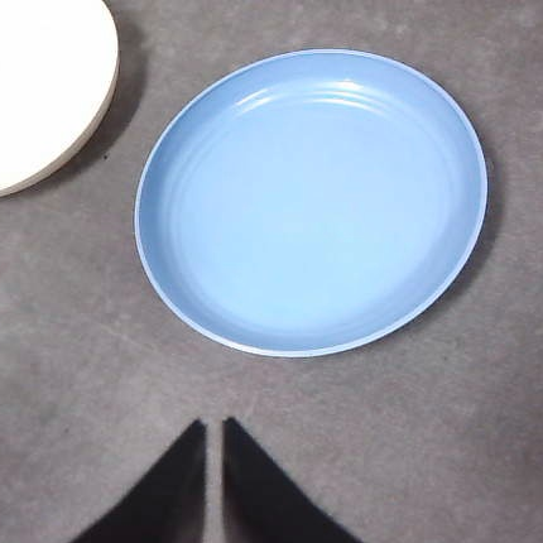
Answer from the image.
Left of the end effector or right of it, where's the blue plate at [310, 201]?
That's right.
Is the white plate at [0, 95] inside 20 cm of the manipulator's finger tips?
No.
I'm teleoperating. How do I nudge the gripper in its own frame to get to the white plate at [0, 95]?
Move the gripper 0.165 m left, 0.061 m up and 0.370 m forward.
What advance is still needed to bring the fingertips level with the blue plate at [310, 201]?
0.242 m more.
